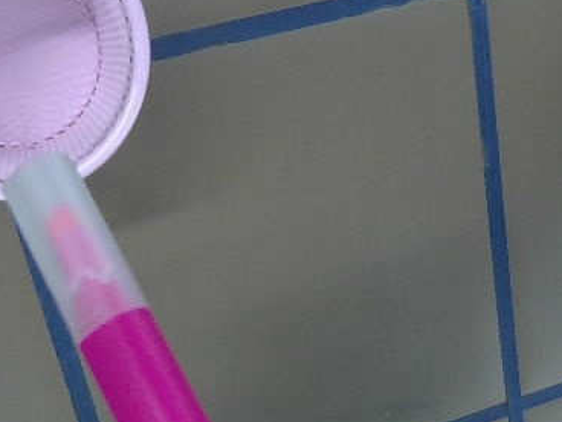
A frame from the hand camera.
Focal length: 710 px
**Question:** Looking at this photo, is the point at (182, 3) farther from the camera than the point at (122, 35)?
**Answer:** yes

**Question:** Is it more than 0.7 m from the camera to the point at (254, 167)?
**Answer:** no

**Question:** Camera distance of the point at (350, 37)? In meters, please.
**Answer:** 0.348

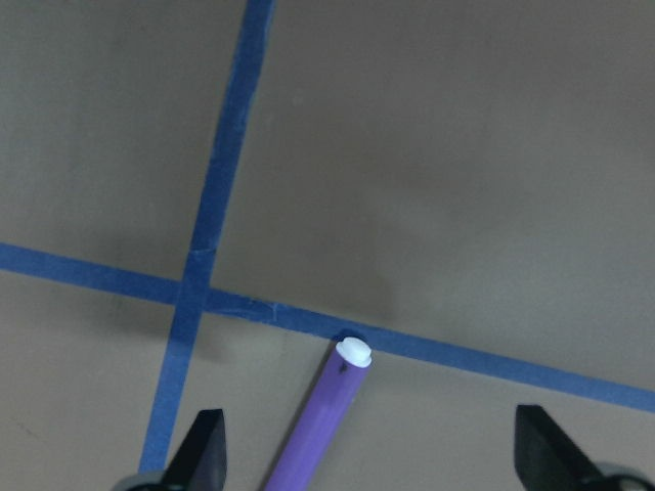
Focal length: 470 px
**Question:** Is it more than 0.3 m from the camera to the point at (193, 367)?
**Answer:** no

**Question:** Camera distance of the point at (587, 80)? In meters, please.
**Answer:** 0.177

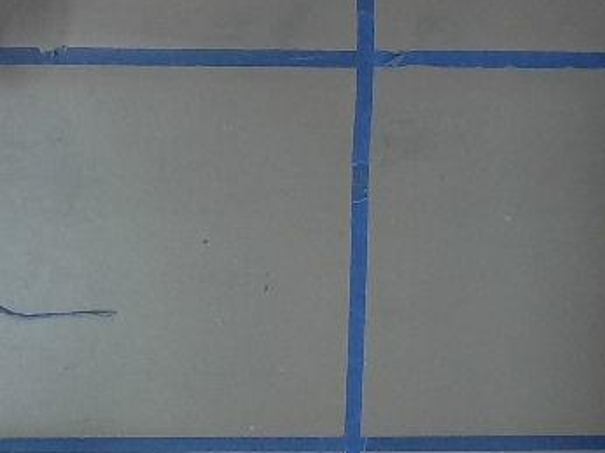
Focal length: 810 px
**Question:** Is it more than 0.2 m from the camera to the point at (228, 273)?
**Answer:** yes

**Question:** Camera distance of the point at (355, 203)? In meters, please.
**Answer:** 0.496

